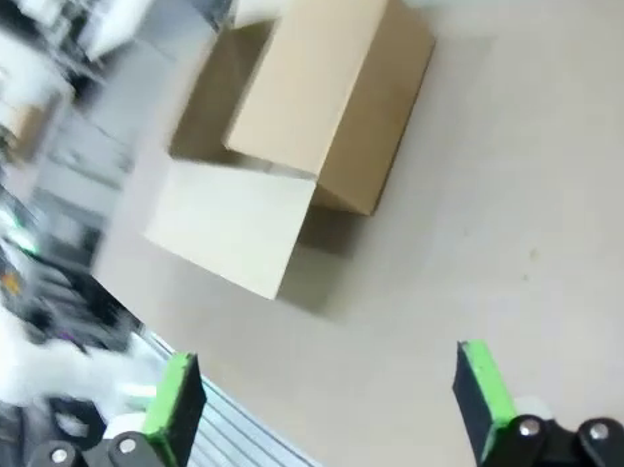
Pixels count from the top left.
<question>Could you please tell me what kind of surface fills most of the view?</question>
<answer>A plain, light beige flat surface</answer>
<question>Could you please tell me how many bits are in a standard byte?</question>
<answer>Eight bits</answer>
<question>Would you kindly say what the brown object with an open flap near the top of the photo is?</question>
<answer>A cardboard box</answer>
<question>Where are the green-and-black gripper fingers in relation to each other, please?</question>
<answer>One is at the lower left and the other is at the lower right, with a gap between them.</answer>
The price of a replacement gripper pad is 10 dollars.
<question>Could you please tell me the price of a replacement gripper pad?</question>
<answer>10 dollars</answer>
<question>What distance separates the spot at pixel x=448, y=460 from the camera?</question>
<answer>about 417 millimetres</answer>
